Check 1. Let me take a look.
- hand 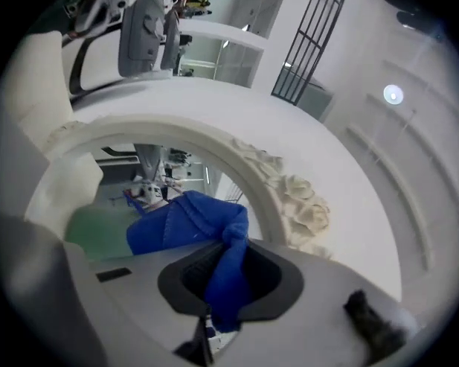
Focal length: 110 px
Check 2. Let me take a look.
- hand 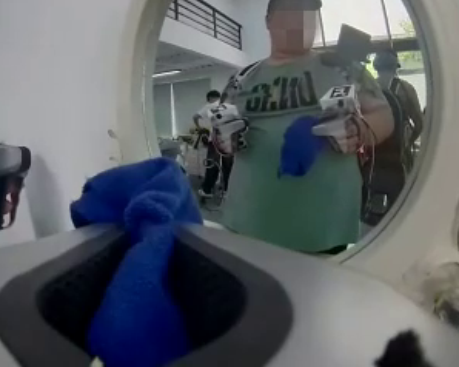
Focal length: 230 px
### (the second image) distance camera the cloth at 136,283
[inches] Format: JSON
{"answer_in": 3.5}

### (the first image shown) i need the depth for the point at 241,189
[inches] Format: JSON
{"answer_in": 7.8}

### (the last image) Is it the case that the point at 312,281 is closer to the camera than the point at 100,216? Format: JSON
{"answer": true}

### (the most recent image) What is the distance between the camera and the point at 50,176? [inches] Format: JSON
{"answer_in": 28.7}

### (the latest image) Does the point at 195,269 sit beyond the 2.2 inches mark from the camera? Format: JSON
{"answer": true}

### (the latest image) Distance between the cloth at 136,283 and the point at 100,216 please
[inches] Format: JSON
{"answer_in": 1.3}

